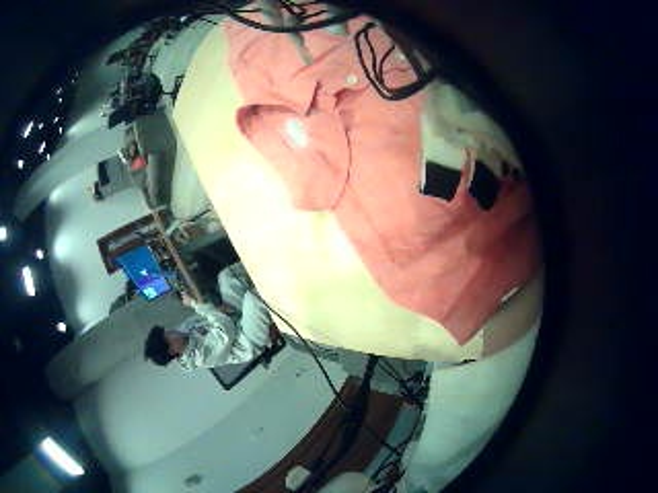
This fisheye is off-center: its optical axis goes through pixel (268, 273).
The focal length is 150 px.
(1) What's the camera's distance to the point at (274, 342) (centimeters)? Tell me briefly.
Solution: Close to 125 centimeters.
(2) What's the camera's distance to the point at (169, 208) (centimeters)? Tell me briefly.
Solution: Close to 344 centimeters.
(3) What's the camera's distance to the point at (153, 296) (centimeters)? Tell me briefly.
Solution: Close to 160 centimeters.
(4) What's the camera's distance to the point at (177, 391) (centimeters)? Tell me briefly.
Solution: Close to 155 centimeters.
(5) What's the camera's distance to the point at (243, 321) (centimeters)? Tell me briefly.
Solution: Close to 94 centimeters.
